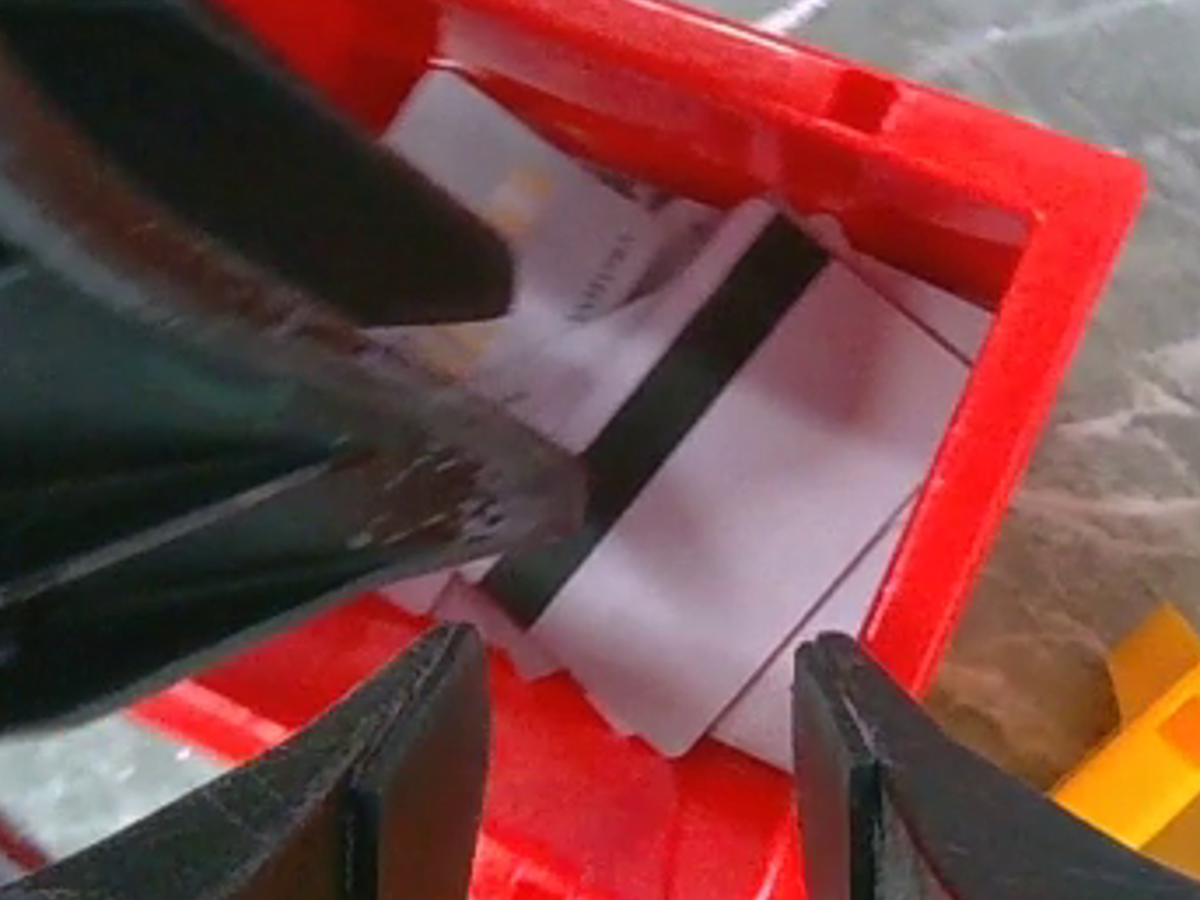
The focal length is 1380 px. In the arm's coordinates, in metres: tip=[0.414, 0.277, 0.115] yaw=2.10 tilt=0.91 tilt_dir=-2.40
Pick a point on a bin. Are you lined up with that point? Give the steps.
Bin: pixel (645, 863)
Spot straight below the gripper: (811, 585)
Error right in the picture ~ -0.015 m
Error up in the picture ~ -0.037 m
Picture right, in the arm's axes = (cos(yaw), sin(yaw)) = (cos(2.10), sin(2.10)) = (-0.505, 0.863)
Picture up, in the arm's axes = (-sin(yaw), cos(yaw)) = (-0.863, -0.505)
Move = error right * picture right + error up * picture up = -0.015 * (-0.505, 0.863) + (-0.037) * (-0.863, -0.505) = (0.040, 0.006) m
Target = tip + move = (0.414, 0.277) + (0.040, 0.006) = (0.454, 0.283) m
Length of the move = sqrt(0.040**2 + 0.006**2) = 0.040 m
Lined up (within 0.02 m)? 0.040 >= 0.02, so no
